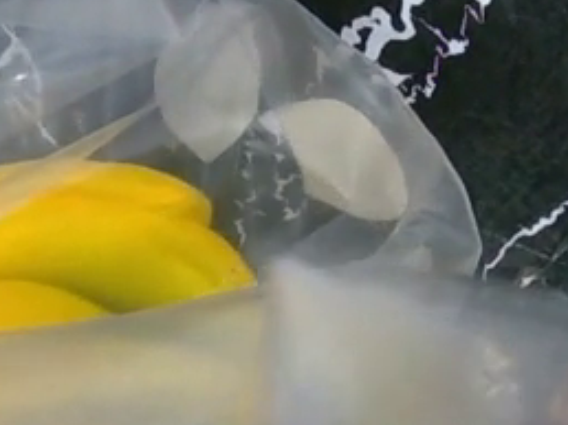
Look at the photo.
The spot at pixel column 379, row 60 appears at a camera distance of 174mm.
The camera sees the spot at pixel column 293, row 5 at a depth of 171mm.
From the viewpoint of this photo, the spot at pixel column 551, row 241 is 184mm away.
